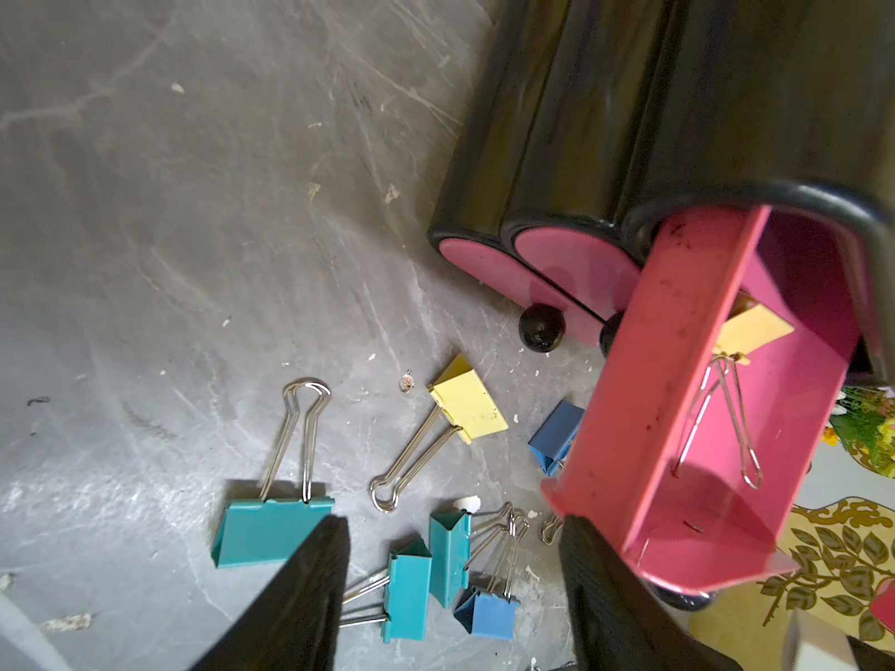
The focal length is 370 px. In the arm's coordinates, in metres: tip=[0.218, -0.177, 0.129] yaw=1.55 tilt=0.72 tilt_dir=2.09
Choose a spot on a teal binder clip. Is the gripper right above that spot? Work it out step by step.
Teal binder clip: at (265, 527)
Spot straight below the gripper: (304, 404)
Error right in the image: about -0.023 m
Error up in the image: about -0.049 m
Image right, in the arm's axes = (cos(yaw), sin(yaw)) = (cos(1.55), sin(1.55)) = (0.021, 1.000)
Image up, in the arm's axes = (-sin(yaw), cos(yaw)) = (-1.000, 0.021)
Move = error right * image right + error up * image up = -0.023 * (0.021, 1.000) + (-0.049) * (-1.000, 0.021) = (0.049, -0.024) m
Target = tip + move = (0.218, -0.177) + (0.049, -0.024) = (0.267, -0.201) m
Length of the move = sqrt(0.049^2 + (-0.024)^2) = 0.055 m
Lined up (within 0.02 m)? 0.055 >= 0.02, so no
